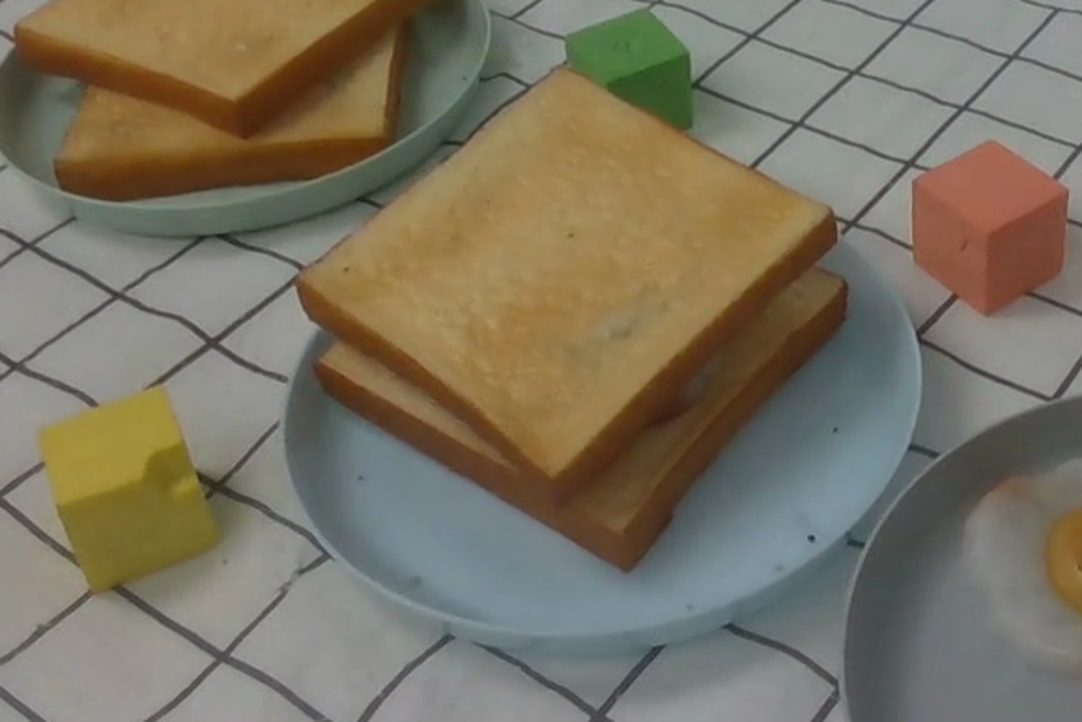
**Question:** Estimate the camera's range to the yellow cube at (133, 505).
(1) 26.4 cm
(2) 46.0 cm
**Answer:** 2

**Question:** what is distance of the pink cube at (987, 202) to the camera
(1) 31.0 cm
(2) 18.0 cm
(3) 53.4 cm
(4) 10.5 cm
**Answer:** 3

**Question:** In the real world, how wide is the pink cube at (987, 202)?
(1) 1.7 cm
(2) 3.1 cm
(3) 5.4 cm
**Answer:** 3

